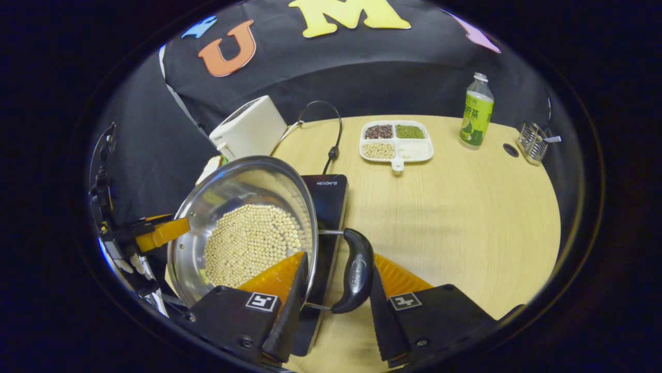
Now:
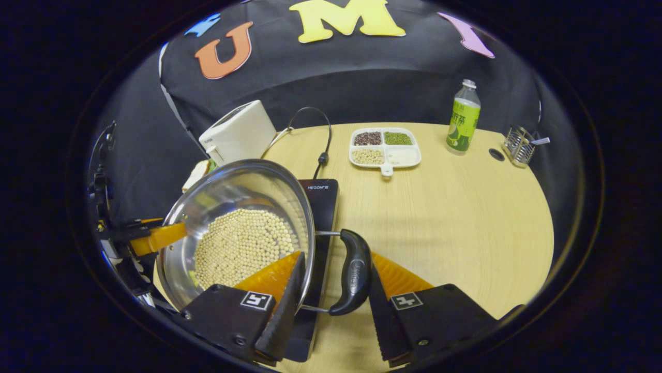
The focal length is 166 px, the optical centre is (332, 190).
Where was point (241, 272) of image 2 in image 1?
[250, 267]
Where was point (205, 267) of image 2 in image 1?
[215, 263]
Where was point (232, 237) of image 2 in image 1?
[240, 233]
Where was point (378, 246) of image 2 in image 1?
[386, 242]
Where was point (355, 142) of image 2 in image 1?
[365, 135]
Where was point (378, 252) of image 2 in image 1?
[383, 250]
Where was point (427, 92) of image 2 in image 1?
[438, 84]
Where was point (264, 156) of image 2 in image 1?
[274, 151]
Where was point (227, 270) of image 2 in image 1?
[236, 266]
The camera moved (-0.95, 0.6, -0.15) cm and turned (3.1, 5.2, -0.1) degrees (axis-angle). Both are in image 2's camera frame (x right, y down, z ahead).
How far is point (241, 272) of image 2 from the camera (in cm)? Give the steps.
Match in image 1: (250, 267)
Lens distortion: too large to triangulate
Depth by eye: about 16.2 cm
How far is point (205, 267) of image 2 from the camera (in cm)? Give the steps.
Match in image 1: (215, 263)
Lens distortion: too large to triangulate
Depth by eye: about 16.4 cm
